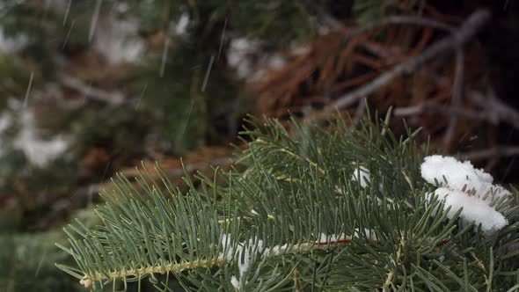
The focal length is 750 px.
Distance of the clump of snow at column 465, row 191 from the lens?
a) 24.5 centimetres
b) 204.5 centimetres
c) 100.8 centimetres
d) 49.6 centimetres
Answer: d)
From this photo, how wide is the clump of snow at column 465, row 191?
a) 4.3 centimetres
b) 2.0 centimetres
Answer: a)
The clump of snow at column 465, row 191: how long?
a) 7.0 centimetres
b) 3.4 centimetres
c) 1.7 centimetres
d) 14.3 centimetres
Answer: a)
